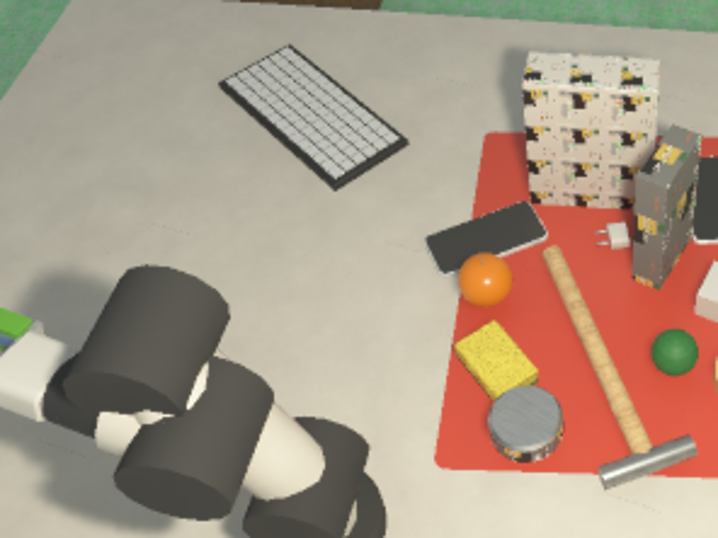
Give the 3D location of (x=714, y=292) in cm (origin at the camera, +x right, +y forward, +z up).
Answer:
(43.0, 121.2, -3.2)

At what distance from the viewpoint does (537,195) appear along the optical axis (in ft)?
4.555

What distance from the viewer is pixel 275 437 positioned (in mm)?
1005

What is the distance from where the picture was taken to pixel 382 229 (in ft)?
4.678

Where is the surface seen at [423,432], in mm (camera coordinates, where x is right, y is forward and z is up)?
(78, 1224, -189)

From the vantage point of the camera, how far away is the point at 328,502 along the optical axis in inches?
41.20

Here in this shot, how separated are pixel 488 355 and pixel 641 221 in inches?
9.53

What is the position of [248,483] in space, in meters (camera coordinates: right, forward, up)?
(-0.095, 1.026, -0.198)

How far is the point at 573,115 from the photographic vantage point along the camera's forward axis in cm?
125.4

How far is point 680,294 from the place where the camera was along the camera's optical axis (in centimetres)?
126.9

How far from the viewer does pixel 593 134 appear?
1.272m

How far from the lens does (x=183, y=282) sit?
927 millimetres

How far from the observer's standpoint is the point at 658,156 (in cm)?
115.7
